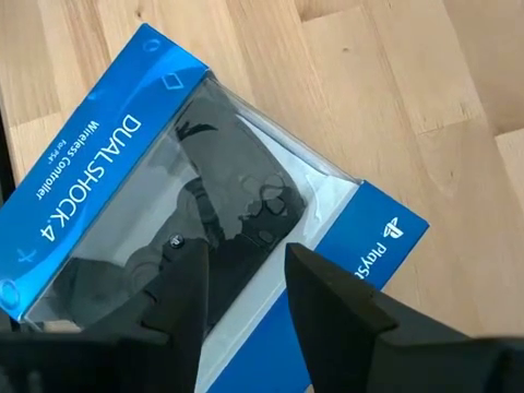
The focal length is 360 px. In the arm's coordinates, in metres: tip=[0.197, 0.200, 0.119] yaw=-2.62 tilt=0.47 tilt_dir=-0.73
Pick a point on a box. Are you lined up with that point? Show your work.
Box: pixel (87, 175)
Spot straight below the gripper: (262, 244)
Error right in the image ≈ -0.091 m
Error up in the image ≈ 0.038 m
Image right, in the arm's axes = (cos(yaw), sin(yaw)) = (cos(-2.62), sin(-2.62)) = (-0.867, -0.498)
Image up, in the arm's axes = (-sin(yaw), cos(yaw)) = (0.498, -0.867)
Move = error right × image right + error up × image up = -0.091 × (-0.867, -0.498) + 0.038 × (0.498, -0.867) = (0.098, 0.012) m
Goal = tip + move = (0.197, 0.200) + (0.098, 0.012) = (0.295, 0.212) m
Length of the move = √(0.098² + 0.012²) = 0.099 m
Lined up (within 0.02 m)? 0.099 ≥ 0.02, so no
